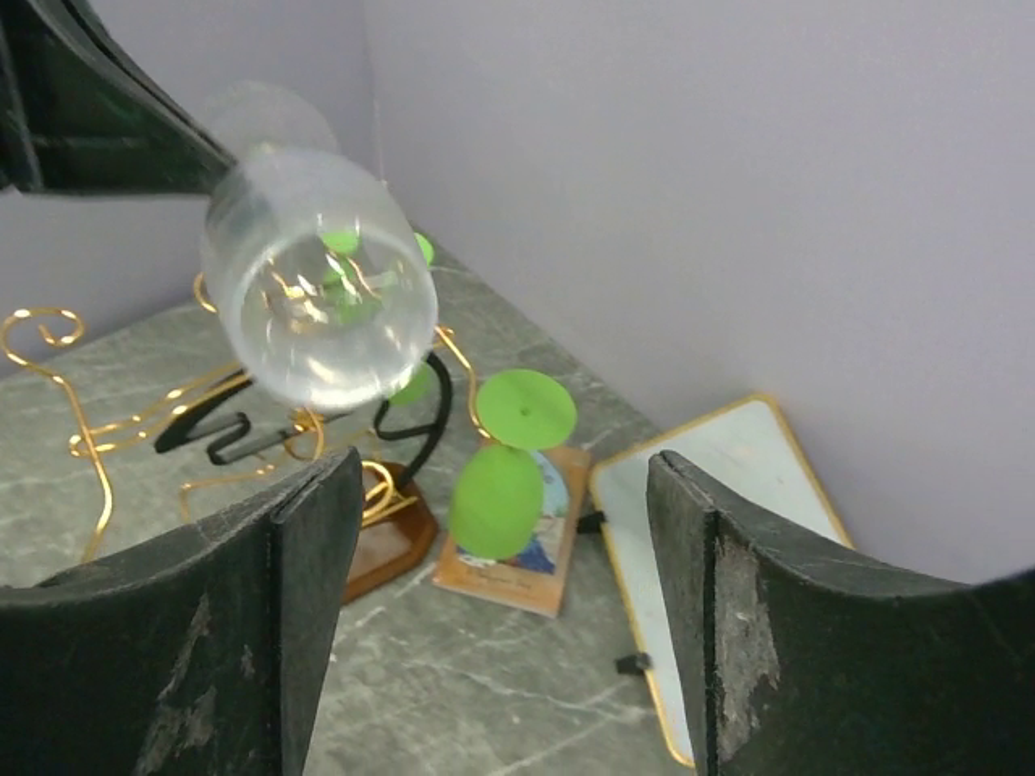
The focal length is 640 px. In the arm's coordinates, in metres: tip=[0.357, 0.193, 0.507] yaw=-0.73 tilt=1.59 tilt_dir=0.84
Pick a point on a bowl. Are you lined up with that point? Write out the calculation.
Bowl: pixel (324, 291)
Spot straight below the gripper: below the image
Offset right in the image: about -0.060 m
Offset up in the image: about 0.066 m
Image right, in the arm's axes = (cos(yaw), sin(yaw)) = (cos(-0.73), sin(-0.73)) = (0.745, -0.667)
Image up, in the arm's axes = (-sin(yaw), cos(yaw)) = (0.667, 0.745)
Move = offset right * image right + offset up * image up = -0.060 * (0.745, -0.667) + 0.066 * (0.667, 0.745) = (-0.001, 0.089) m
Target = tip + move = (0.357, 0.193) + (-0.001, 0.089) = (0.356, 0.282) m
Distance to move = sqrt((-0.001)^2 + 0.089^2) = 0.089 m
Lined up (within 0.02 m)? 0.089 >= 0.02, so no
